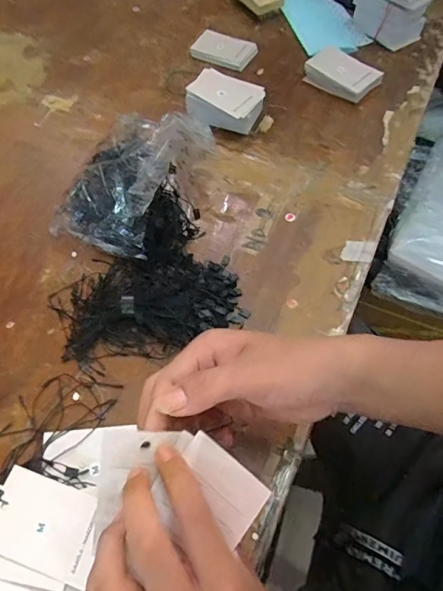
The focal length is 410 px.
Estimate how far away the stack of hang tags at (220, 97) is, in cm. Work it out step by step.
Edges: (186, 87), (260, 115)
Physical size ≈ 9.7 cm
Apparent size = √((260 - 186)² + (115 - 87)²) = 79 px
Depth = focal length × physical size / apparent size = 410 × 9.7 / 79 = 50.3 cm
